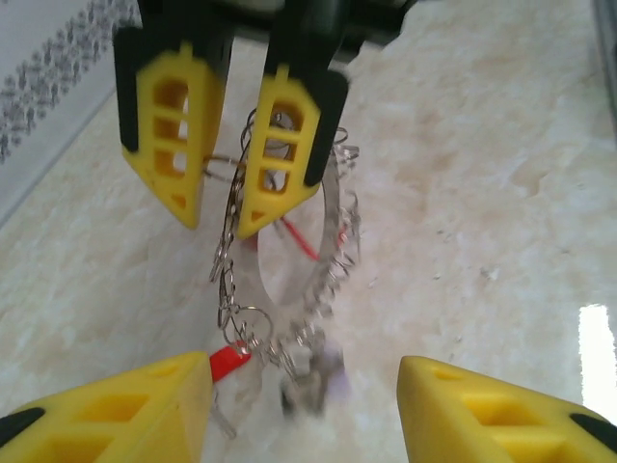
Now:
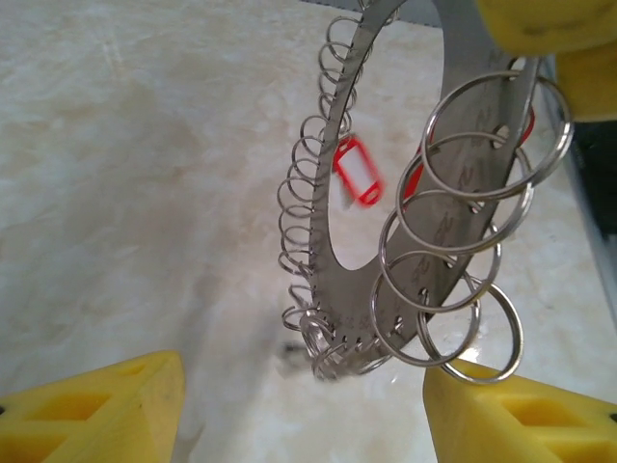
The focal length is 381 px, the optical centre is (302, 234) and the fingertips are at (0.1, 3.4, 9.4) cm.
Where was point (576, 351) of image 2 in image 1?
[587, 288]
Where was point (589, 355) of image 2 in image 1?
[601, 290]
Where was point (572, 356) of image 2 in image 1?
[582, 292]
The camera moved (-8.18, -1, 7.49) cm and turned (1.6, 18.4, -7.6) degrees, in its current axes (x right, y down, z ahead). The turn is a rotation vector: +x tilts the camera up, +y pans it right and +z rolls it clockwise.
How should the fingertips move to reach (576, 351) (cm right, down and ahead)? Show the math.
In image 1: (587, 288)
Lens distortion: small
Without the rotation = (587, 288) rotated by (-1.6, -18.4, 7.6) degrees = (422, 314)
Shift in x = 422 - 576 = -154 px
Pixels from centre = 422 - 302 = 120 px
Depth = (focal length * move right - pixels from centre * move ahead) / shift = (381 * (-8.18) - 120 * 7.49) / (-154) = (-3116.58 - 898.8) / (-154) = -4015.38 / (-154) = 26.1 cm
Right of the camera ≈ 19.1 cm
Down from the camera ≈ 8.1 cm
From the fingertips = (right, down, depth) - fingertips = (19.1, 8.1, 26.1) - (0.1, 3.4, 9.4) = (19.0, 4.7, 16.7) cm
Between the fingers? no
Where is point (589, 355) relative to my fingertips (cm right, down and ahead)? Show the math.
In image 1: (601, 290)
Lens distortion: small
Without the rotation = (601, 290) rotated by (-1.6, -18.4, 7.6) degrees = (431, 317)
Shift in x = 431 - 589 = -158 px
Pixels from centre = 431 - 302 = 129 px
Depth = (focal length * move right - pixels from centre * move ahead) / shift = (381 * (-8.18) - 129 * 7.49) / (-158) = (-3116.58 - 966.21) / (-158) = -4082.79 / (-158) = 25.8 cm
Right of the camera ≈ 19.8 cm
Down from the camera ≈ 8.3 cm
From the fingertips = (right, down, depth) - fingertips = (19.8, 8.3, 25.8) - (0.1, 3.4, 9.4) = (19.7, 4.9, 16.4) cm
Between the fingers? no
